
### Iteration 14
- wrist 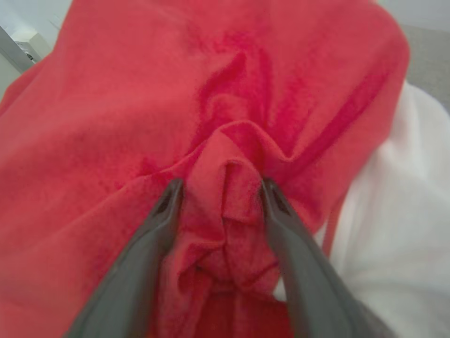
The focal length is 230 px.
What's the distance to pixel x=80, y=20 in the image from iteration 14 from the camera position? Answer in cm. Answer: 15.3
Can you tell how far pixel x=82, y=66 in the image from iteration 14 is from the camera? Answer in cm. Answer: 14.8

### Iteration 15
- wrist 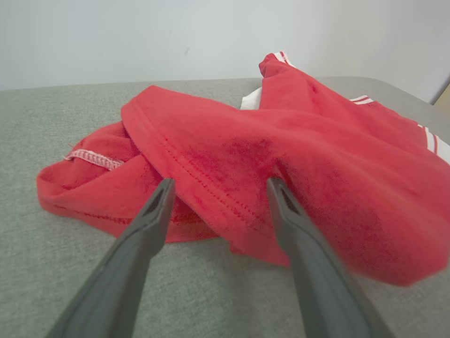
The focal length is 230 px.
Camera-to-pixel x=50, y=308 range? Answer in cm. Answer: 9.6
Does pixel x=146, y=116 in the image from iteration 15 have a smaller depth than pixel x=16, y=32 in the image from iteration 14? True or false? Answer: True
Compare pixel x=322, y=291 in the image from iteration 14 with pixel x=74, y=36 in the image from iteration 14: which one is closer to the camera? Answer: pixel x=322, y=291 in the image from iteration 14
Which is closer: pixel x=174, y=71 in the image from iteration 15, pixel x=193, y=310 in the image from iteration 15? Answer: pixel x=193, y=310 in the image from iteration 15
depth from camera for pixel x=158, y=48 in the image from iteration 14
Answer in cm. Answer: 14.5
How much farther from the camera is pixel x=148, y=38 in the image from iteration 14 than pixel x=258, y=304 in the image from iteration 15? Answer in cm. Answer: 2.7
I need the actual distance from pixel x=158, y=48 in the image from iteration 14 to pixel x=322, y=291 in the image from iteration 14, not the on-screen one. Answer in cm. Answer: 15.5
